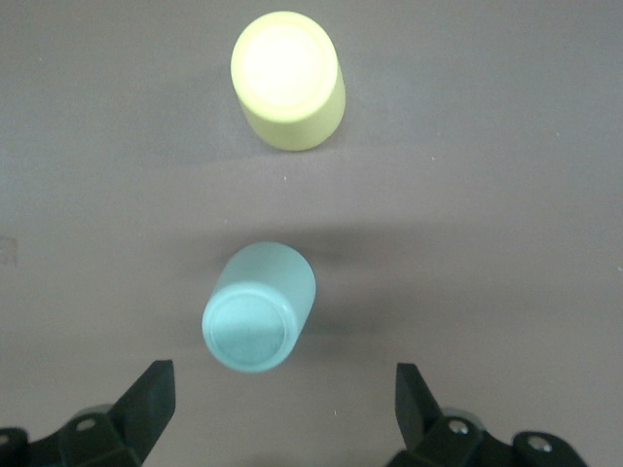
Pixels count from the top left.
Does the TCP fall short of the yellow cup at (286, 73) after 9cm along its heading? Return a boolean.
False

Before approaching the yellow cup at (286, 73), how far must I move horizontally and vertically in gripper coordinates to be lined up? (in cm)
0.3cm to the left and 14.0cm up

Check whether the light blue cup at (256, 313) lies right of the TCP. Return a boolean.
False

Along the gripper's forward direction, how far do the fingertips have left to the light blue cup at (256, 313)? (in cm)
5.0cm

